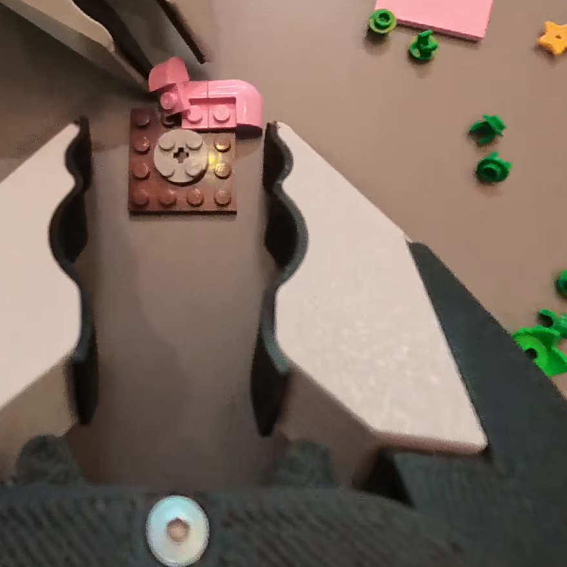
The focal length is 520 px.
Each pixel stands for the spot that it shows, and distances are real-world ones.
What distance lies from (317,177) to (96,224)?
0.244ft

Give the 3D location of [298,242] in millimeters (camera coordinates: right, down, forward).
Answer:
(2, -9, 97)

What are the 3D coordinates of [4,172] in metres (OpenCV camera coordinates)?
(-0.087, -0.035, 0.146)

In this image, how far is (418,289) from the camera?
0.293ft

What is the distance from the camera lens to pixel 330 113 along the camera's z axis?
6.06 inches

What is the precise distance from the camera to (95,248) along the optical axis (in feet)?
0.49

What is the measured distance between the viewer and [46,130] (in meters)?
0.15

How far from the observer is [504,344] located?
0.08 m

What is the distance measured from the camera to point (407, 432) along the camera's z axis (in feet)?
0.23

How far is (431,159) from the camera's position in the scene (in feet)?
0.51

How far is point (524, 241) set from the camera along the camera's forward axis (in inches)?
6.23

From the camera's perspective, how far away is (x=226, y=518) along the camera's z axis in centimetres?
5.7

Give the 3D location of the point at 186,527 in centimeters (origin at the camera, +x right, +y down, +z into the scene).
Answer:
(-1.1, 2.3, 5.8)
